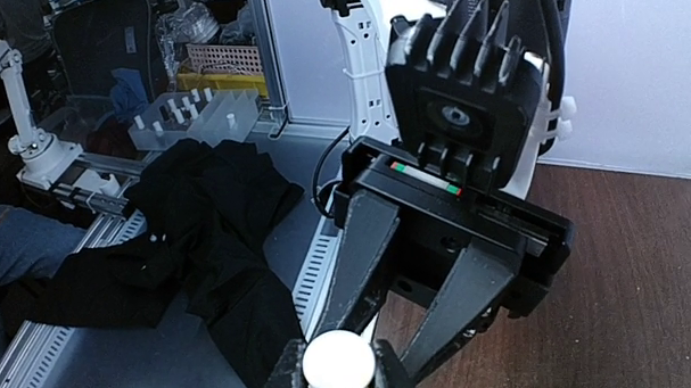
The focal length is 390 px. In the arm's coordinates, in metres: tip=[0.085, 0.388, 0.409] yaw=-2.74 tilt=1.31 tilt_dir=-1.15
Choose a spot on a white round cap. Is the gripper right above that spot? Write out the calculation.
White round cap: pixel (338, 364)
Going straight down, the gripper lands: below the image
Gap right in the image ~ 0.001 m
Gap up in the image ~ -0.008 m, after correcting for the viewing angle (in raw pixels, the point is above the landing spot)
Image right, in the arm's axes = (cos(yaw), sin(yaw)) = (cos(-2.74), sin(-2.74)) = (-0.920, -0.391)
Image up, in the arm's axes = (-sin(yaw), cos(yaw)) = (0.391, -0.920)
Move = gap right * image right + gap up * image up = 0.001 * (-0.920, -0.391) + (-0.008) * (0.391, -0.920) = (-0.004, 0.007) m
Target = tip + move = (0.085, 0.388) + (-0.004, 0.007) = (0.081, 0.395) m
Distance to move = sqrt((-0.004)**2 + 0.007**2) = 0.008 m
Lined up (within 0.02 m)? 0.008 < 0.02, so yes
